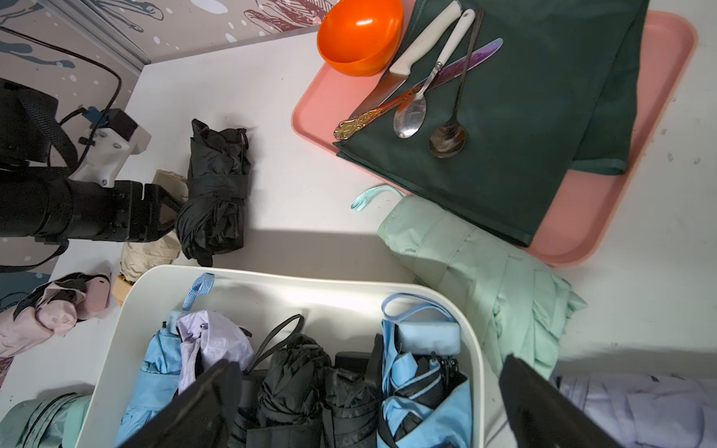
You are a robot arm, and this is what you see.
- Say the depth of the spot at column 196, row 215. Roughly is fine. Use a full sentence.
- Seen from the camera, the spot at column 196, row 215 lies at a depth of 13 inches.
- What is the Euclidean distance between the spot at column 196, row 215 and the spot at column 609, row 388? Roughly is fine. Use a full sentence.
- In the real scene, the spot at column 196, row 215 and the spot at column 609, row 388 are separated by 16 inches, point to point.
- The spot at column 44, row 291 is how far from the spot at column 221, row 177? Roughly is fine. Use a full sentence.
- Measured point to point, the spot at column 221, row 177 and the spot at column 44, row 291 are 11 inches apart.
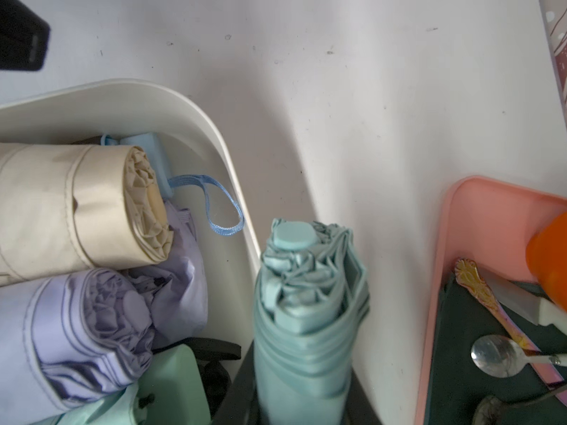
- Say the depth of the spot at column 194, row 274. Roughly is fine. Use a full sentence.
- Seen from the camera, the spot at column 194, row 274 lies at a depth of 6 inches.
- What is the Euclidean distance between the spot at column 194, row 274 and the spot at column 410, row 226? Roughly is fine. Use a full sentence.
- In the real scene, the spot at column 194, row 274 and the spot at column 410, row 226 are separated by 8 inches, point to point.
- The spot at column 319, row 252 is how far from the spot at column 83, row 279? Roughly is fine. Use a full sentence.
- Measured point to point, the spot at column 83, row 279 and the spot at column 319, row 252 are 4 inches apart.
